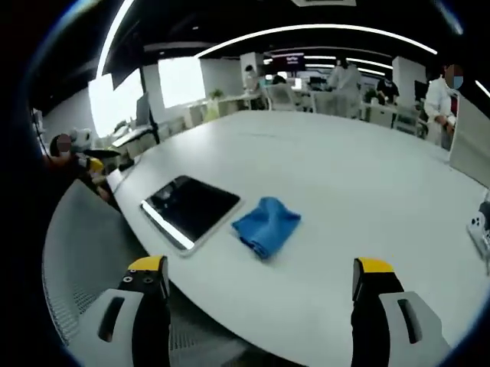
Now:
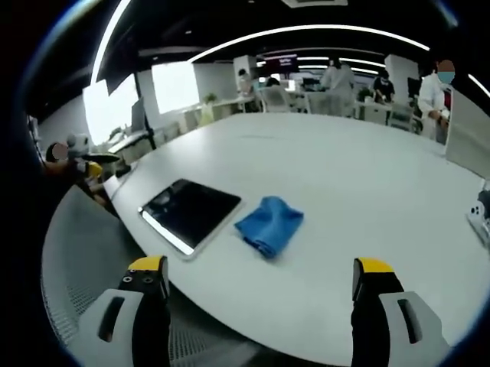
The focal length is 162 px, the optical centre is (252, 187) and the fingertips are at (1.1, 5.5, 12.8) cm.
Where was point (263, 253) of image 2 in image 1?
[258, 254]
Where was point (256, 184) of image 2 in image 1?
[257, 182]
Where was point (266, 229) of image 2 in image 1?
[262, 230]
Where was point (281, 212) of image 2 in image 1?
[278, 213]
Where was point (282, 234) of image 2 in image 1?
[278, 235]
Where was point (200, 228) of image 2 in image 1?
[200, 224]
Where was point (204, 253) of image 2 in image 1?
[202, 249]
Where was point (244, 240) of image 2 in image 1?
[240, 240]
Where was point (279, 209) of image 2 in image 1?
[276, 211]
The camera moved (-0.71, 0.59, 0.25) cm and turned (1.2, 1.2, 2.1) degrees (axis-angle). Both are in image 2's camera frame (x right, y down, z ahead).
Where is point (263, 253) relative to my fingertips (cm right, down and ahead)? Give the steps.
Match in image 1: (258, 254)
Lens distortion: small
With the camera's turn undone = (258, 254) rotated by (-1.2, -1.2, -2.1) degrees = (257, 258)
Parallax in x = 257 - 263 = -6 px, too small to triangulate
Depth ~ 20.6 cm
Right of the camera ~ 1.5 cm
Down from the camera ~ 8.9 cm
From the fingertips = (right, down, depth) - fingertips = (1.5, 8.9, 20.6) - (1.1, 5.5, 12.8) = (0.4, 3.4, 7.8) cm
Between the fingers? no
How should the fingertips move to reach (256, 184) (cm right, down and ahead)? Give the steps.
Match in image 1: (257, 182)
Lens distortion: small
With the camera's turn undone = (257, 182) rotated by (-1.2, -1.2, -2.1) degrees = (253, 185)
Parallax in x = 253 - 256 = -3 px, too small to triangulate
Depth ~ 36.3 cm
Right of the camera = (x - centre x) * depth / focal length = (256 - 252) * 36.3 / 162 = 0.9 cm
Down from the camera = (y - centre y) * depth / focal length = (184 - 187) * 36.3 / 162 = -0.7 cm
From the fingertips = (right, down, depth) - fingertips = (0.9, -0.7, 36.3) - (1.1, 5.5, 12.8) = (-0.2, -6.2, 23.5) cm
Between the fingers? no
